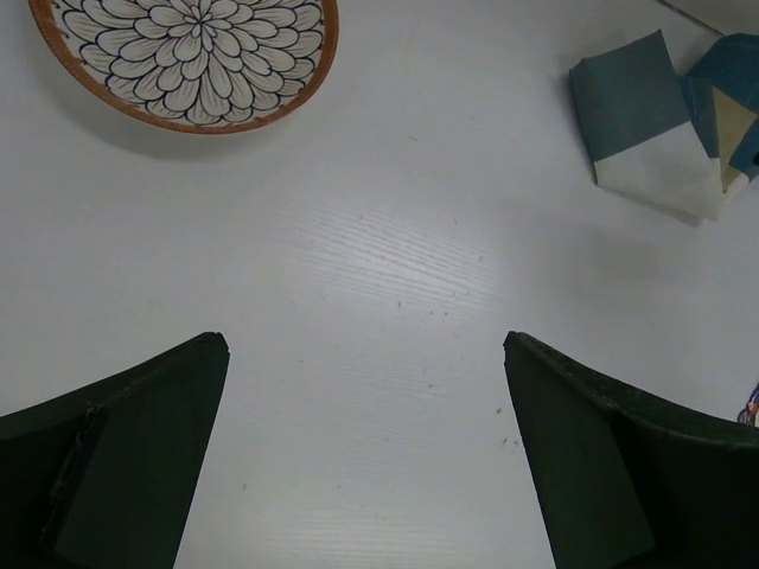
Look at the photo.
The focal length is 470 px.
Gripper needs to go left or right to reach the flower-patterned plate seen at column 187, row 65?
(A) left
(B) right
A

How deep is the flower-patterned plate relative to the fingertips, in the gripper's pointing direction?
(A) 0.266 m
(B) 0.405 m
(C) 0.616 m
A

